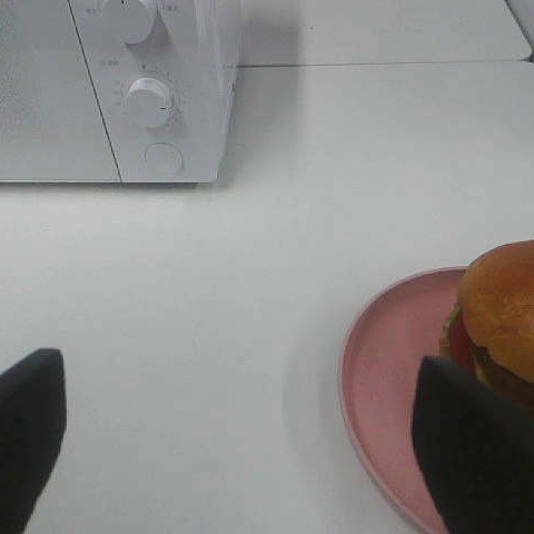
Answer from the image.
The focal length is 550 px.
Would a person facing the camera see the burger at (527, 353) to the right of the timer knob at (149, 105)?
No
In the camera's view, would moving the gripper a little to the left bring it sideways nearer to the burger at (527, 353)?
No
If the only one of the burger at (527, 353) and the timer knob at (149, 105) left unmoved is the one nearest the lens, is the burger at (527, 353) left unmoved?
Yes
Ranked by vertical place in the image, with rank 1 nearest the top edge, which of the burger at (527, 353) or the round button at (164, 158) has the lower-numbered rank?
The round button
